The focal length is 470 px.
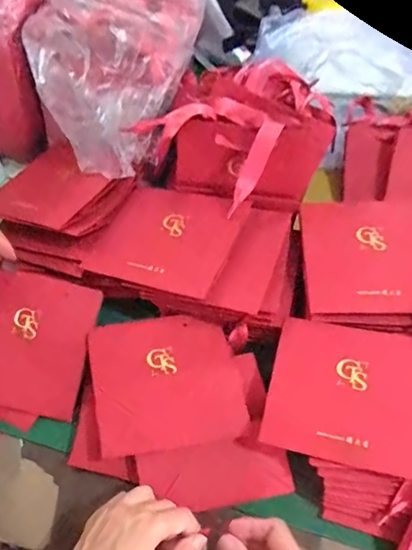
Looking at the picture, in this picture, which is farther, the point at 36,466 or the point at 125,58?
the point at 125,58

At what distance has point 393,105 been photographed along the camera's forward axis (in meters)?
0.742

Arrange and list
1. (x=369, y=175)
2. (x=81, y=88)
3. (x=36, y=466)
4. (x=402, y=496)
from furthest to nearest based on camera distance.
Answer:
(x=369, y=175), (x=81, y=88), (x=36, y=466), (x=402, y=496)

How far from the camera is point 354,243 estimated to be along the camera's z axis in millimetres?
520

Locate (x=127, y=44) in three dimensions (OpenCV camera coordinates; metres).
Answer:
(-0.081, -0.223, 0.513)

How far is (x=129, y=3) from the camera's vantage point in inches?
22.22

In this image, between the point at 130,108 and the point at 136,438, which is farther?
the point at 130,108

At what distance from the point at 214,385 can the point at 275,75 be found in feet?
1.136

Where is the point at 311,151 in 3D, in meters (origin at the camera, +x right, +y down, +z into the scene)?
(0.108, -0.125, 0.547)

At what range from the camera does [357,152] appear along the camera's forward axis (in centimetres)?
66.1

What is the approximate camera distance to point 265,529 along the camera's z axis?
1.164 feet

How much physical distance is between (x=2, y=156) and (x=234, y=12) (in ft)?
1.470

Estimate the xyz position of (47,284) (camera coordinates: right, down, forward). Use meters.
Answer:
(-0.162, 0.010, 0.476)

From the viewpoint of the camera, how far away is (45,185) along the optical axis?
1.856ft

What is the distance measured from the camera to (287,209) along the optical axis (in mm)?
546

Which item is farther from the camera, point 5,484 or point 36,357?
point 36,357

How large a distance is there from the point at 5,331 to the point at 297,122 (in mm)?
370

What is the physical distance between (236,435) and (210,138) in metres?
0.301

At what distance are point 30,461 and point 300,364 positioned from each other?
0.282m

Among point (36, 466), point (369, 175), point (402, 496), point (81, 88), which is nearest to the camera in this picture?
point (402, 496)

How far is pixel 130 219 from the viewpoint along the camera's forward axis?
535 mm

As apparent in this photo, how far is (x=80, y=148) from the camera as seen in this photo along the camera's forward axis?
21.43 inches

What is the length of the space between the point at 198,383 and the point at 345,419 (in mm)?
137
